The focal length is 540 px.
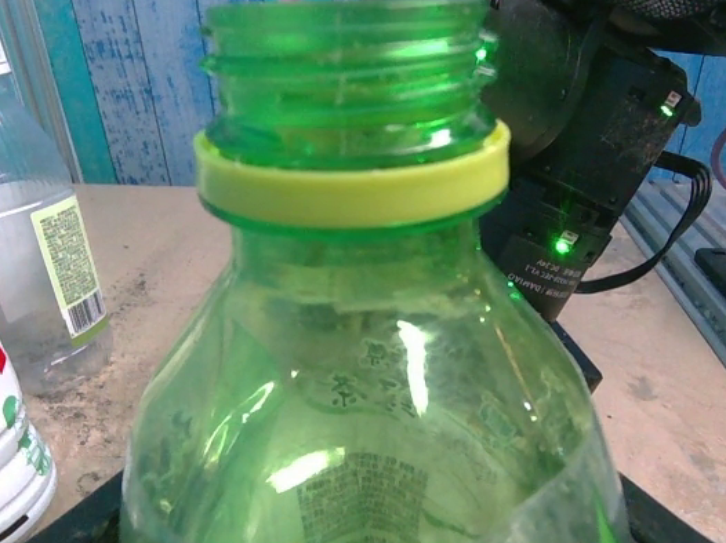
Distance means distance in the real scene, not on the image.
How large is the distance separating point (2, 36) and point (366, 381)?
0.790m

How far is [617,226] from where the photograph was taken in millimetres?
535

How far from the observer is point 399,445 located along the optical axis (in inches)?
2.46

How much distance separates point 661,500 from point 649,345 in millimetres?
133

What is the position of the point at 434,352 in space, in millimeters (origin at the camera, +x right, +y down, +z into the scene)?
(9, 10, 67)

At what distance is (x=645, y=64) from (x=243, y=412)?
0.173m

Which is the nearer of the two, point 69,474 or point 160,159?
point 69,474

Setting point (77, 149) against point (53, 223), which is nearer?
point (53, 223)

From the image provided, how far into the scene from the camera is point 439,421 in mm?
64

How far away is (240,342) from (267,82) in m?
0.032

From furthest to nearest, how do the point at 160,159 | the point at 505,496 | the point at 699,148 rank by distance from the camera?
1. the point at 160,159
2. the point at 699,148
3. the point at 505,496

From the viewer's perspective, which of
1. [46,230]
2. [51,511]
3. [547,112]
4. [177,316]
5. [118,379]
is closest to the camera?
[547,112]

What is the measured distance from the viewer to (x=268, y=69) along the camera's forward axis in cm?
6.0

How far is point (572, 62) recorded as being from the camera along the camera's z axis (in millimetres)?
160

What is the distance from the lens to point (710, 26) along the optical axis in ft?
0.529

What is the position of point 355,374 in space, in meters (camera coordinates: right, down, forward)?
(-0.001, 0.012, 0.065)

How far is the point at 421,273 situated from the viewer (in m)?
0.068

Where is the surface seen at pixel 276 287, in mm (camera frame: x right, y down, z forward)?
(-11, 2, 69)

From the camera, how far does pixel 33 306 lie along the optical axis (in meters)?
0.302

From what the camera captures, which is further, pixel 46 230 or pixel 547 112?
pixel 46 230

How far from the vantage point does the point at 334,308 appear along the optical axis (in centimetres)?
6.7

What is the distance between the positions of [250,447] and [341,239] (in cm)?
2.6

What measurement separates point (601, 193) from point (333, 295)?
153mm
